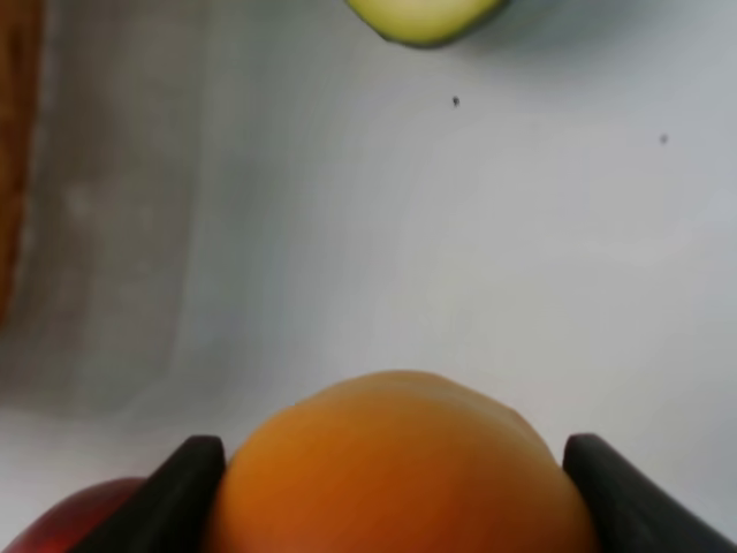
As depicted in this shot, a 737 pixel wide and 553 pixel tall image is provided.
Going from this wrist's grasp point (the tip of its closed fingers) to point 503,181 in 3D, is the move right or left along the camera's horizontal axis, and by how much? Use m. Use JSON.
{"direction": "right", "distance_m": 0.041}

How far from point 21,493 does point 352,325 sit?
0.135m

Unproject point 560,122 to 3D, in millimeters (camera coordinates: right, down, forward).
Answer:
(61, -50, 227)

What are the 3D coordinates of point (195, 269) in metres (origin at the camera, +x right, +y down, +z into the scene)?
(-0.060, -0.003, 0.238)

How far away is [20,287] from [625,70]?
21.2 centimetres

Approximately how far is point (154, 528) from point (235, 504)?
0.012 metres

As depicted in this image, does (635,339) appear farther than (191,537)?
Yes

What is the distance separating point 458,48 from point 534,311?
0.089 meters

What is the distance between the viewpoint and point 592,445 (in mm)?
111

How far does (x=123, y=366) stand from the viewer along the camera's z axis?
0.805ft

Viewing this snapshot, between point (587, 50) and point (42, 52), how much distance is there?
0.568 feet

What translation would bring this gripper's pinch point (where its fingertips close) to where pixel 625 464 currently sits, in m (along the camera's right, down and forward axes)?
(0.035, -0.002, -0.016)

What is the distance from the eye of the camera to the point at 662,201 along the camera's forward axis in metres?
0.228

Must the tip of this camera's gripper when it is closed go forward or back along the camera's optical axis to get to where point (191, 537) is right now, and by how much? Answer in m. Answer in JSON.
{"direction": "back", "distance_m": 0.021}

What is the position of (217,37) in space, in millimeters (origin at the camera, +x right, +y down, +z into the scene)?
(-50, -78, 229)

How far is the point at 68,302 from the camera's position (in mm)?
242

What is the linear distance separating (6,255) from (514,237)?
16.4cm

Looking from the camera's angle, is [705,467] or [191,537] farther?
[705,467]

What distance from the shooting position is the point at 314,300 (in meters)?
0.239

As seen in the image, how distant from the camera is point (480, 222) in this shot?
0.233 meters

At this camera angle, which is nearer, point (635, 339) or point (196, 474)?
point (196, 474)

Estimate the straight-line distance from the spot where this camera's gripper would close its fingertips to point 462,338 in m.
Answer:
0.122

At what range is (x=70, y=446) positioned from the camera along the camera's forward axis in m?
0.251

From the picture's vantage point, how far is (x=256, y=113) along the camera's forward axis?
231 millimetres

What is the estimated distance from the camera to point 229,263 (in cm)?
23.8
